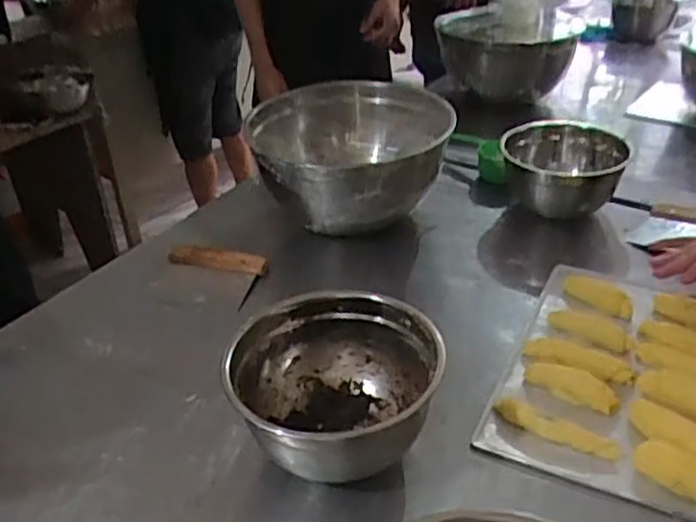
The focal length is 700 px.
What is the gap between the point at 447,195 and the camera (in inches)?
44.43

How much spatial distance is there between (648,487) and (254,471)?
379 millimetres

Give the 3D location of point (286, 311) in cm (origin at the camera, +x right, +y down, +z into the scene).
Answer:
(-6.4, 5.2, 73.2)

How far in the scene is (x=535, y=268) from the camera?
0.991 m

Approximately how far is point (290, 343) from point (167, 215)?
1.826 meters

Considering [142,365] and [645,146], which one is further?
[645,146]

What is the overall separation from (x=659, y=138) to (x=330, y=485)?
0.970 metres

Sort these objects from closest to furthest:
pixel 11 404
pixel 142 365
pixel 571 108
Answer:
pixel 11 404 → pixel 142 365 → pixel 571 108

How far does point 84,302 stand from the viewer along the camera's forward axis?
902 millimetres

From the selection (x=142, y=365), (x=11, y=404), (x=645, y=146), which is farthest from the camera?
(x=645, y=146)

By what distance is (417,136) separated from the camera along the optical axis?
939 mm

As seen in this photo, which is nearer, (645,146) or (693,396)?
(693,396)

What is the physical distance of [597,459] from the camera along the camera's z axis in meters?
0.699

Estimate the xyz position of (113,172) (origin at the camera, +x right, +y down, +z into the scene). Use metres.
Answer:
(-0.773, -0.293, 2.322)

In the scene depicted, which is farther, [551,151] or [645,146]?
[645,146]

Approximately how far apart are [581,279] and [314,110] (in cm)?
45.0

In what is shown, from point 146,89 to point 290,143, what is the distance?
45.13 inches

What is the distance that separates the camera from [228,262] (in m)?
0.980

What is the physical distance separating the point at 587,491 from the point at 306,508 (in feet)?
0.883

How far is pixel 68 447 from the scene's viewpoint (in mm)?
748

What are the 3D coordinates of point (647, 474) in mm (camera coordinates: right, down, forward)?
(286, 204, 673)

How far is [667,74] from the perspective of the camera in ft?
5.198

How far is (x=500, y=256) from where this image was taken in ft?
3.327
